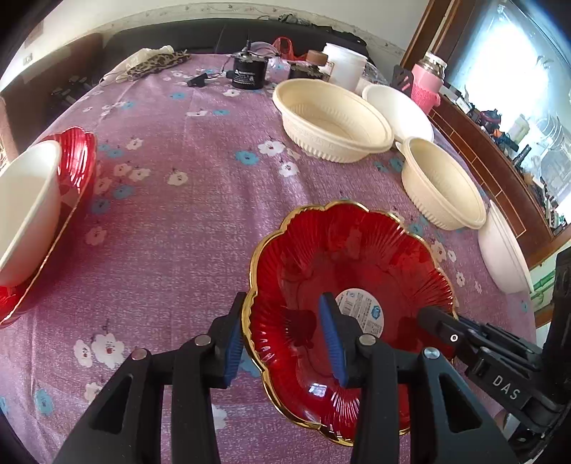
If I drew a straight line from the point at (456, 341) to the round white sticker located at (364, 306), how long would it be? Don't guess: give none if it isn't shown.
Answer:
77 mm
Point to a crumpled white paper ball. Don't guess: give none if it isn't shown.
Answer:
none
Where in the image can you see a purple floral cloth? Don't guess: give none if it isn't shown.
Answer:
(178, 214)
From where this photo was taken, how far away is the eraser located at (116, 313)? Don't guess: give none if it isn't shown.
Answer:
none
If I'm looking through this camera, how far away is the pink-sleeved jar? Don't guess: give none if it isn't shown.
Answer:
271 mm
Locate a black cylinder with one point. Don't guess: give none if it isn't shown.
Answer:
(246, 75)
Please estimate how far the point at (130, 122) lies from the point at (463, 308).
Answer:
454 mm
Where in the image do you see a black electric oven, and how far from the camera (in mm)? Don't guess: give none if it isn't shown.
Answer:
none
